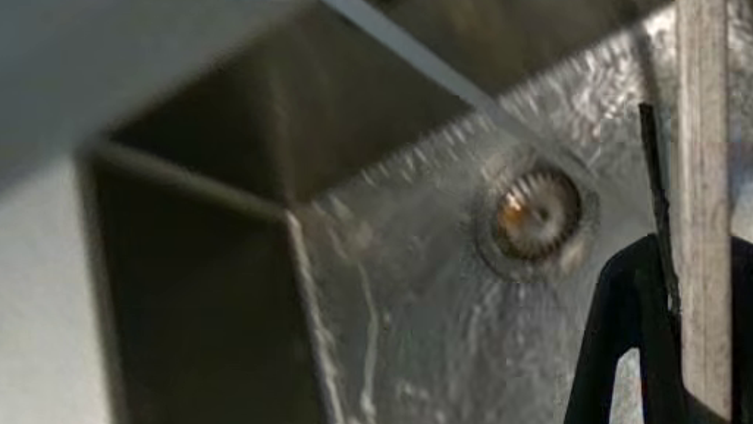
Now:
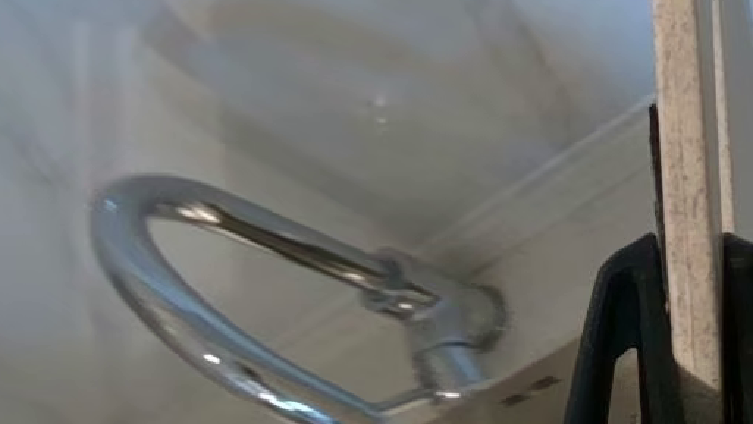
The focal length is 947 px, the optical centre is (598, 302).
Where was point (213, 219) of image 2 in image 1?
out of view
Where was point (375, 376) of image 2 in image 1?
out of view
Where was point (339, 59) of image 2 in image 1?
out of view
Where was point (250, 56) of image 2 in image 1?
out of view
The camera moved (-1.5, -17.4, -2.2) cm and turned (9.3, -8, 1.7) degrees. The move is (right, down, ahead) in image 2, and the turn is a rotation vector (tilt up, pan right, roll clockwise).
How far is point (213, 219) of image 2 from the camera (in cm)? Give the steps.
Match in image 1: out of view, so can't triangulate
Depth by eye ≈ 52.4 cm
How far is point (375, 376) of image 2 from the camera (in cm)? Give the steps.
Match in image 1: out of view, so can't triangulate
Depth by eye ≈ 82.8 cm
